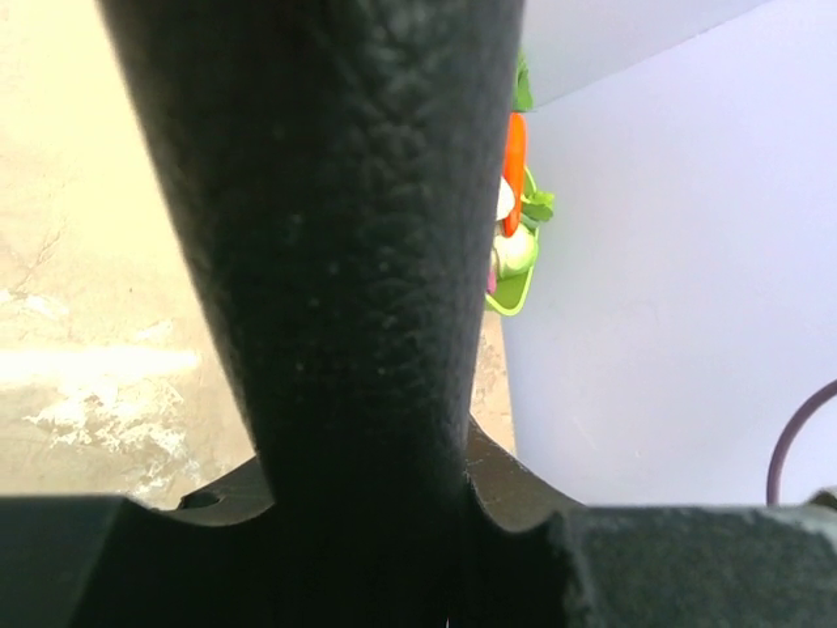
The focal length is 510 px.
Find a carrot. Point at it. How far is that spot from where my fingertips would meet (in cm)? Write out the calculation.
Where the fingertips would meet: at (398, 402), depth ≈ 14.8 cm
Carrot: at (515, 170), depth ≈ 68.7 cm
Forward = object depth - fingertip depth = 68.7 - 14.8 = 53.9 cm
Right of the fingertips ≈ 12.8 cm
Down from the fingertips ≈ -22.3 cm
Total distance = √(forward² + right² + down²) = √(53.9² + 12.8² + (-22.3)²) = 59.7 cm
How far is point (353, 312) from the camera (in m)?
0.063
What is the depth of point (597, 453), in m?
0.780
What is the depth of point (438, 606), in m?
0.099
